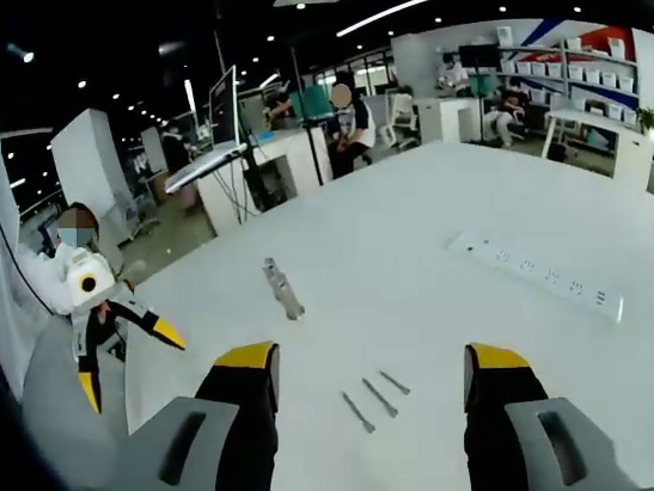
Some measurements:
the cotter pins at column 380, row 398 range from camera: 8.1 in
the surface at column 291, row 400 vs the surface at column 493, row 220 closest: the surface at column 291, row 400
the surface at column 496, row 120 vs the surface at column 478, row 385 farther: the surface at column 496, row 120
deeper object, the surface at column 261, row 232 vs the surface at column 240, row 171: the surface at column 240, row 171
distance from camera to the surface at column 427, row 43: 151.7 in
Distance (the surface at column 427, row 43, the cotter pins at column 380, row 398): 241.8 in
